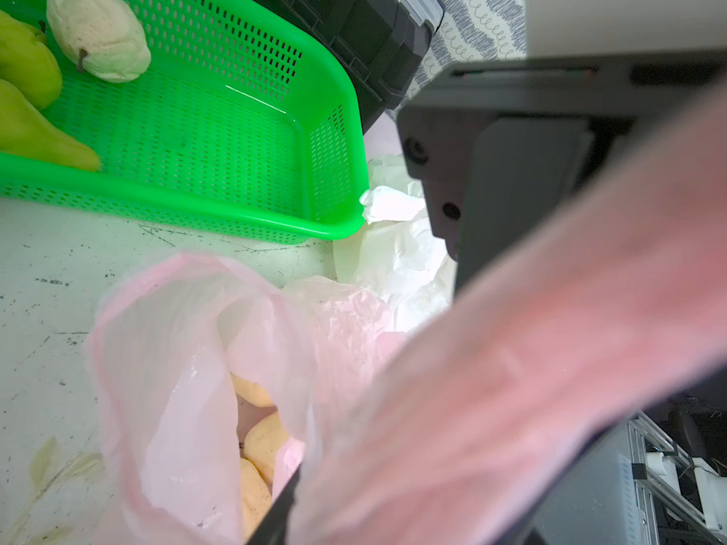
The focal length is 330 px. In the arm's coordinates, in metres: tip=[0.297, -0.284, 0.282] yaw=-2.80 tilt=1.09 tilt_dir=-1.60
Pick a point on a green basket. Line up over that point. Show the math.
Green basket: pixel (225, 142)
Spot straight below the gripper: (223, 472)
Gap right in the image ≈ -0.077 m
Gap up in the image ≈ 0.330 m
Image right, in the arm's axes = (cos(yaw), sin(yaw)) = (cos(-2.80), sin(-2.80)) = (-0.942, -0.335)
Image up, in the arm's axes = (-sin(yaw), cos(yaw)) = (0.335, -0.942)
Move = gap right × image right + gap up × image up = -0.077 × (-0.942, -0.335) + 0.330 × (0.335, -0.942) = (0.183, -0.285) m
New position = tip + move = (0.297, -0.284) + (0.183, -0.285) = (0.480, -0.569) m
Distance to move = √(0.183² + (-0.285)²) = 0.339 m
Lined up to begin with (within 0.02 m)? 0.339 ≥ 0.02, so no
